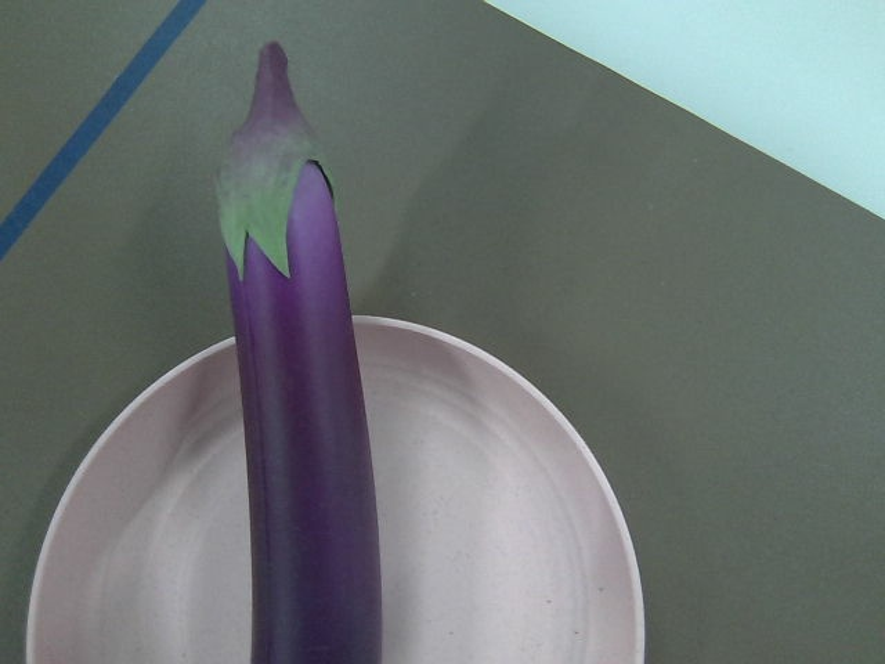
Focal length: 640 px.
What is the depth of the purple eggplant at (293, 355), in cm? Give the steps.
True size ≈ 3.6 cm
Edges: (238, 359), (355, 351)
Size in pixels = √((355 - 238)² + (359 - 351)²) = 117 px
Depth = focal length × true size / size in pixels = 640 × 3.6 / 117 = 19.7 cm
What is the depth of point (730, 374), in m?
0.245
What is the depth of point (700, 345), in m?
0.248
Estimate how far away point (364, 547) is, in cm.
19.8
